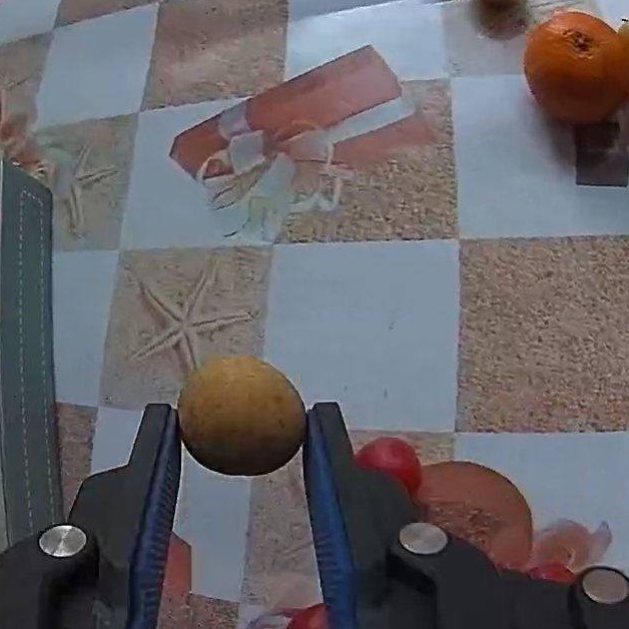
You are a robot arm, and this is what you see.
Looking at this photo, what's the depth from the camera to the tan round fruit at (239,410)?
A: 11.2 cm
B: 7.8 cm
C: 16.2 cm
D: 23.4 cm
A
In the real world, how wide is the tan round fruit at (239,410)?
2.4 cm
